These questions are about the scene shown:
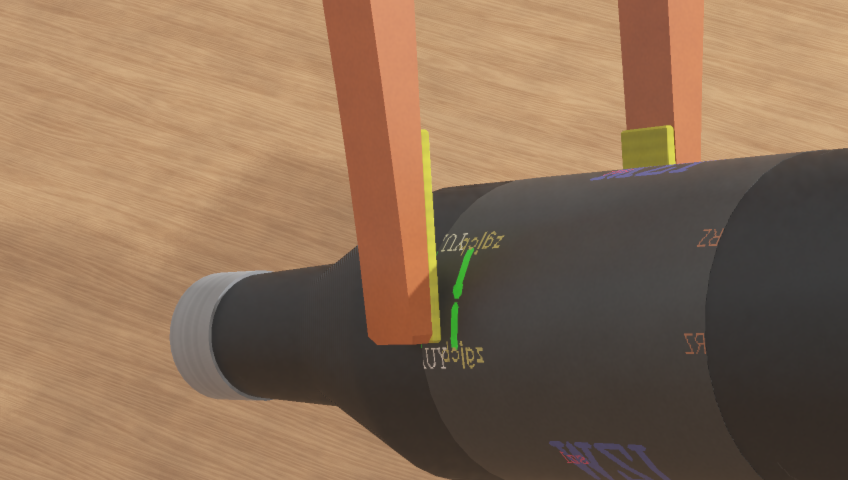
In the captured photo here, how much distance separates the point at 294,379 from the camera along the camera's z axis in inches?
18.97

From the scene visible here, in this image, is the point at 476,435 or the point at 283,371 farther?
the point at 283,371

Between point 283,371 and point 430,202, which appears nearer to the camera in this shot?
point 430,202

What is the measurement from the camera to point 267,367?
19.22 inches

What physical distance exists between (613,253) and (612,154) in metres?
1.453

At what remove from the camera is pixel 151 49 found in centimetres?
197.2

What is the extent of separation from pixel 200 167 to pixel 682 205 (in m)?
1.474

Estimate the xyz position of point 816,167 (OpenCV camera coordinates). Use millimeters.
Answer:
(63, -12, 359)

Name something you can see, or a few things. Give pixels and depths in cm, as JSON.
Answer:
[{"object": "bottle", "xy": [577, 329], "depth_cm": 38.2}]

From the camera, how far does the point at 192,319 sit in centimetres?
51.2

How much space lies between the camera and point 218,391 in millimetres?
515

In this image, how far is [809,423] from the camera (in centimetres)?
34.5

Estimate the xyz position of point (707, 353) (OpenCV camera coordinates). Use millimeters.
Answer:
(45, 18, 358)

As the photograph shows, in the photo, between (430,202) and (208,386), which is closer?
(430,202)

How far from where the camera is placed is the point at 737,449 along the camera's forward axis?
0.361 m

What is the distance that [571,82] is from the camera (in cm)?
191.0

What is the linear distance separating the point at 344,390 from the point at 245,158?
1.399 meters

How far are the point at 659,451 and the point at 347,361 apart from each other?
83 mm
